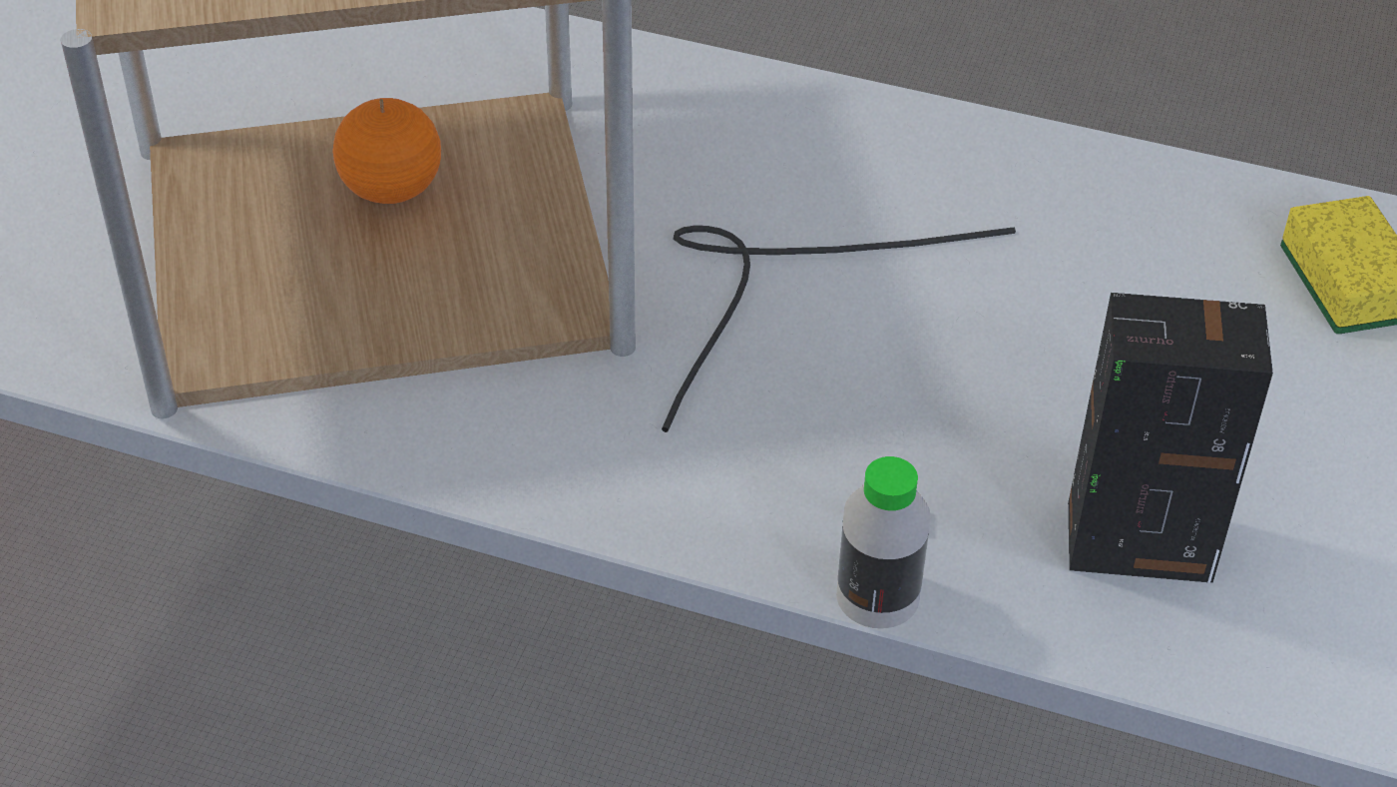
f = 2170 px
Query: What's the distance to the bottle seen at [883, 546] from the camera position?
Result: Roughly 1.24 metres.
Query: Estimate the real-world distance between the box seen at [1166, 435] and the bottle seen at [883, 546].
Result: That's roughly 0.17 metres.
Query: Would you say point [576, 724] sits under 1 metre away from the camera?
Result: no
